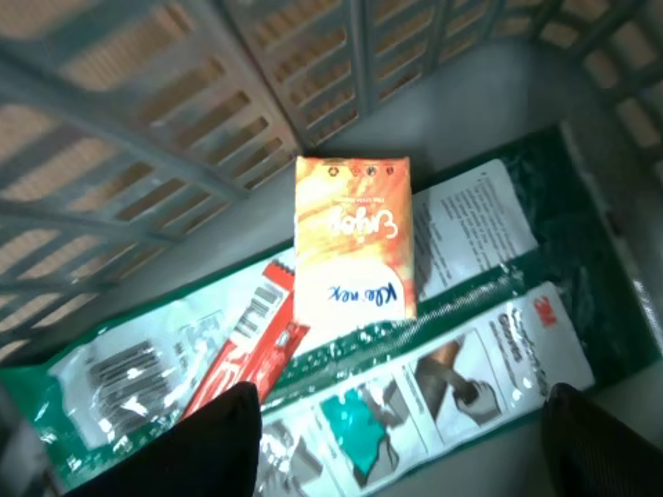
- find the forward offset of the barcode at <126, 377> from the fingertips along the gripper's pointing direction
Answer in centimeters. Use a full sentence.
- The forward offset of the barcode at <126, 377> from the gripper's fingertips along the gripper's pointing direction is 9.2 cm.
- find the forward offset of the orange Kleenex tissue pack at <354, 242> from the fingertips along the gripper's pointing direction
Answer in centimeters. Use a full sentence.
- The forward offset of the orange Kleenex tissue pack at <354, 242> from the gripper's fingertips along the gripper's pointing direction is 10.3 cm.
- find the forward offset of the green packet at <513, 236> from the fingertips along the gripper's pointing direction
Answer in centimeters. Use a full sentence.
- The forward offset of the green packet at <513, 236> from the gripper's fingertips along the gripper's pointing direction is 13.9 cm.
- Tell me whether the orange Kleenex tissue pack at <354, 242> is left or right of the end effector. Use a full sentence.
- Relative to the end effector, the orange Kleenex tissue pack at <354, 242> falls on the left.
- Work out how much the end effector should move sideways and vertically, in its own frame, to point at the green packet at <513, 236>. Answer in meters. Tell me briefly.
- Go 0.059 m right and 0.023 m down.
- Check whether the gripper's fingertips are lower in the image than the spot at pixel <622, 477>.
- No.
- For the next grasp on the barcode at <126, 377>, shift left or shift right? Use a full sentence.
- The lateral correction needed for the barcode at <126, 377> is to the left.
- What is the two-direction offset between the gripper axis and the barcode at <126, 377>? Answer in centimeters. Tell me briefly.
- It's 12.9 cm left and 7.6 cm down.
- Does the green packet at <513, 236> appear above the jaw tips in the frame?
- Yes.
